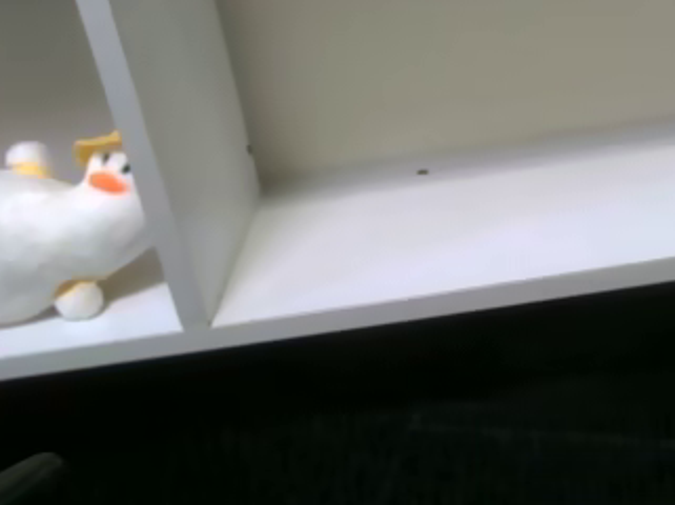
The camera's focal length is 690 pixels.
Looking down the gripper's axis, how far ahead of the tips is the white plush duck at (26, 234)?
Roughly 224 mm

Operator question: is the white plush duck at (26, 234) on the right of the gripper? (Y/N)
N

